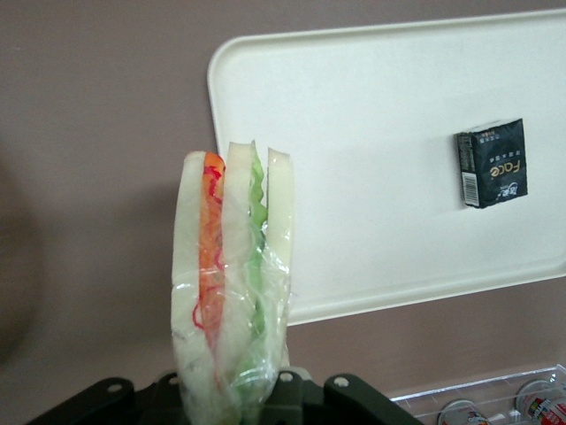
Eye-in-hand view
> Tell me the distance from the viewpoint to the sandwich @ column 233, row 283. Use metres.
That's 0.128m.
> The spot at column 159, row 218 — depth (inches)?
The depth is 12.4in.
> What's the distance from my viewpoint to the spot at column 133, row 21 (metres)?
I'd say 0.277m.
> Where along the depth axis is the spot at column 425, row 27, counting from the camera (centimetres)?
The camera is 30.4cm from the spot at column 425, row 27.
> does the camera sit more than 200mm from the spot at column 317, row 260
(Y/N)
Y.
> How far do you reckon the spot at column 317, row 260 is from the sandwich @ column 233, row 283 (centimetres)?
Approximately 22.1cm.
